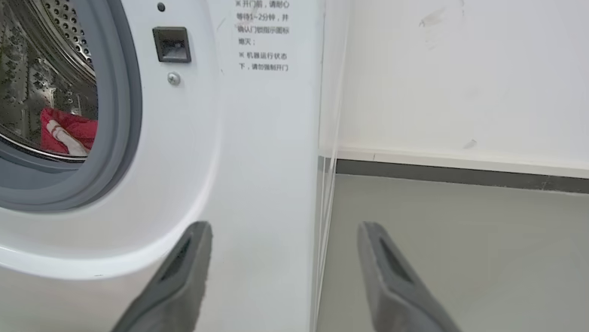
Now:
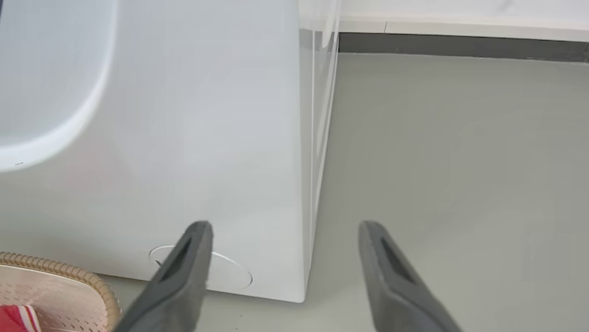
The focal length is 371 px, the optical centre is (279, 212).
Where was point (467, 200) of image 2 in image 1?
[446, 308]
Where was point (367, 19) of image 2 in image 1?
[359, 150]
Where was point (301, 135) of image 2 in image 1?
[312, 270]
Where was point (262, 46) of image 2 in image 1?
[291, 221]
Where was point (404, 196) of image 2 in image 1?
hidden
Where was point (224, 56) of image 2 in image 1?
[265, 224]
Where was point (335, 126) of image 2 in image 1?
[333, 238]
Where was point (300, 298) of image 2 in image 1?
out of view
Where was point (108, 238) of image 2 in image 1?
out of view
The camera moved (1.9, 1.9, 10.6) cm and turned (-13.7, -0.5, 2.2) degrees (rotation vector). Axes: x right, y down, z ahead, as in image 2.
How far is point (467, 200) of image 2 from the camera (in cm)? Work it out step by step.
Same point in image 1: (446, 308)
Lens distortion: small
With the camera's turn undone = (446, 308) rotated by (13.7, 0.5, -2.2) degrees = (447, 211)
Disparity in x = 447 − 467 = -20 px
Pixels from centre = 447 − 279 = 168 px
Depth = (focal length × move right − pixels from centre × move ahead) ÷ disparity = (371 × 1.9 − 168 × 10.6) ÷ (-20) = (704.9 − 1780.8) ÷ (-20) = -1075.9 ÷ (-20) = 53.8 cm
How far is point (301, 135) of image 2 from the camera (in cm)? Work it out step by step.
Same point in image 1: (312, 270)
Lens distortion: small
With the camera's turn undone = (312, 270) rotated by (13.7, 0.5, -2.2) degrees = (315, 179)
Disparity in y = 179 − 135 = 44 px
Pixels from centre = 179 − 212 = -33 px
Depth = (focal length × move down − pixels from centre × move ahead) ÷ disparity = (371 × 1.9 − (-33) × 10.6) ÷ 44 = (704.9 − (-349.8)) ÷ 44 = 1054.7 ÷ 44 = 24.0 cm
